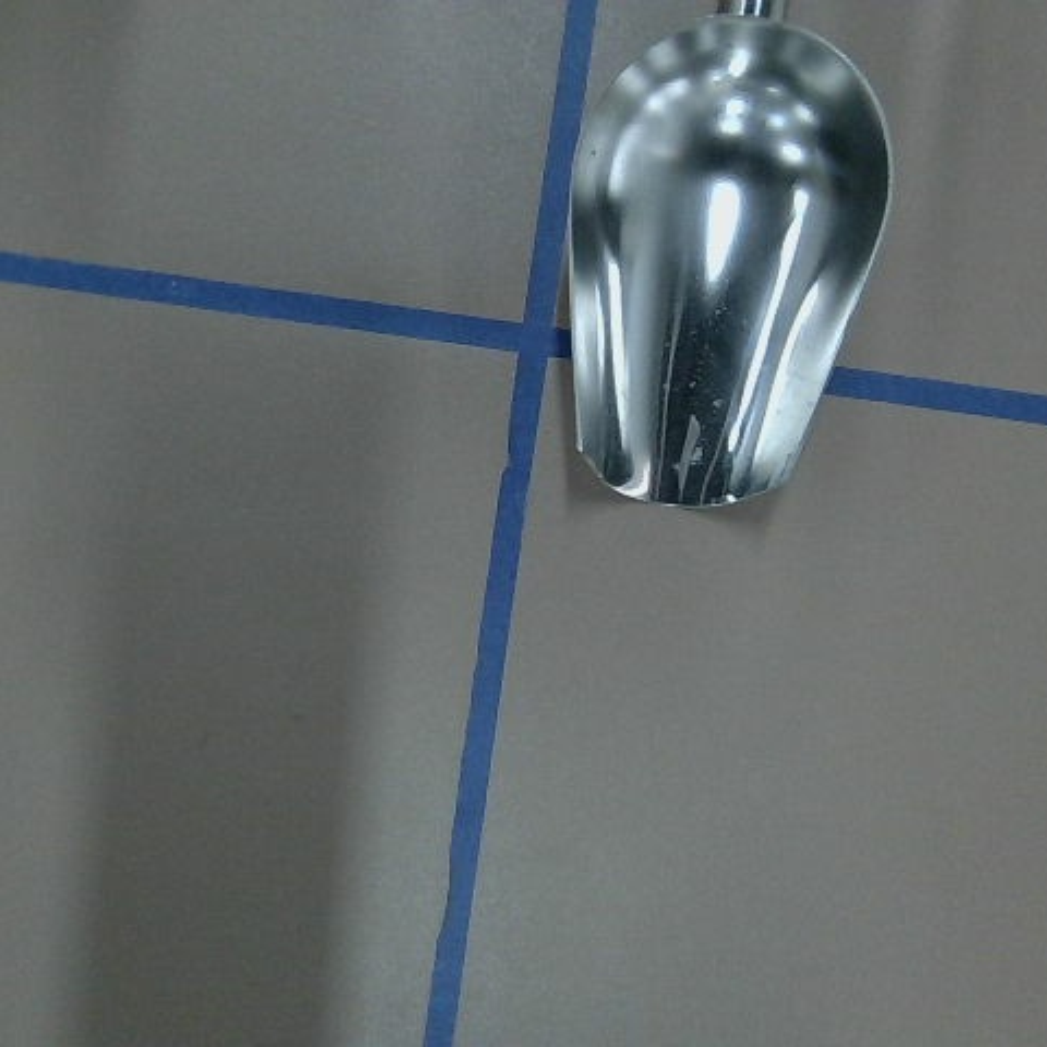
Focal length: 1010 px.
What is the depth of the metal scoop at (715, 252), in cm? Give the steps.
Real span ≈ 9.5 cm
Edges: (567, 239), (871, 266)
Span in pixels = √((871 - 567)² + (266 - 239)²) = 305 px
Distance = focal length × real span / span in pixels = 1010 × 9.5 / 305 = 31.5 cm
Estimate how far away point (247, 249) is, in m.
0.34
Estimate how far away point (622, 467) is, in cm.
33.0
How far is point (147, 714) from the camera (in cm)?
34.1
